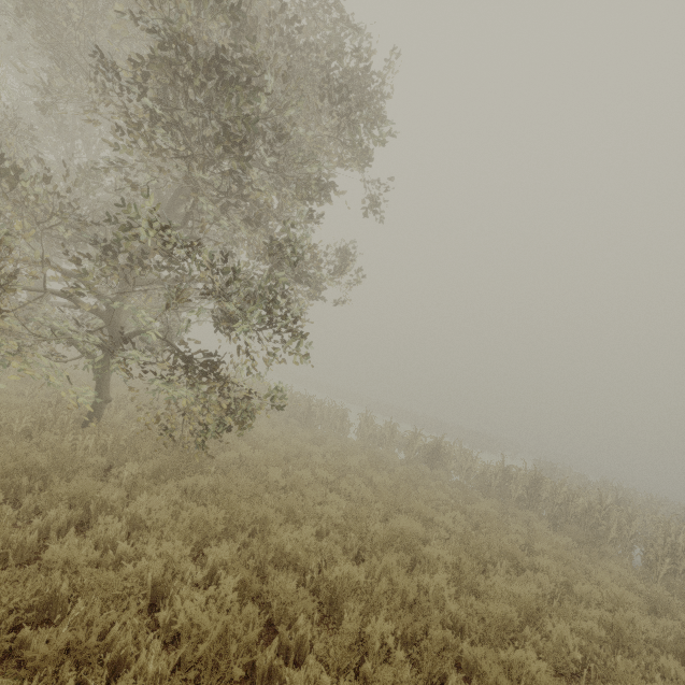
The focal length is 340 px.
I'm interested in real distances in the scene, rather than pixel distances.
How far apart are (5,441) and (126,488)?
6.86 feet

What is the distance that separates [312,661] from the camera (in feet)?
11.8

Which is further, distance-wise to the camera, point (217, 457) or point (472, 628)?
point (217, 457)

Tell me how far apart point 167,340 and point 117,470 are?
2.64m

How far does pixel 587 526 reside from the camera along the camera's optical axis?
38.9ft

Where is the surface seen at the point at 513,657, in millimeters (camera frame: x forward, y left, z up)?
(4255, -2116, -3909)

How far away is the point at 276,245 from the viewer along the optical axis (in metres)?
6.27

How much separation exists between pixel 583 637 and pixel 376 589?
343 cm

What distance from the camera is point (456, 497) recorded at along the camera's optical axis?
12.1 m

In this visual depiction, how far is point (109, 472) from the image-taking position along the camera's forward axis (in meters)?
6.75

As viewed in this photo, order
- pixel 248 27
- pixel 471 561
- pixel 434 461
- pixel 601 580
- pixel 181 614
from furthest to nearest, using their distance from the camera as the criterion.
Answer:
pixel 434 461 → pixel 601 580 → pixel 471 561 → pixel 248 27 → pixel 181 614

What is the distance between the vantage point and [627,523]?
460 inches

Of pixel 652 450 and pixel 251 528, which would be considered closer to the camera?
pixel 251 528

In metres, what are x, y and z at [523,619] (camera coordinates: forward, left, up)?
(5.38, -2.83, -4.35)

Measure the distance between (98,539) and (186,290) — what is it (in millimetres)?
3816

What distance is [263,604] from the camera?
4.36 m

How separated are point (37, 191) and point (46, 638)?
6.05 meters

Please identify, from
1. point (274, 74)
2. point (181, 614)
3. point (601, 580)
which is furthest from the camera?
point (601, 580)

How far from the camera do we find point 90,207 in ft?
35.3

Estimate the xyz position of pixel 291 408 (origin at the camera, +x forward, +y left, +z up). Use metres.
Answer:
(18.12, 2.68, -3.47)

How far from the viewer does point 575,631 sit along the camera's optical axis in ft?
18.5

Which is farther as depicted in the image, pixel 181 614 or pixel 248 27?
pixel 248 27
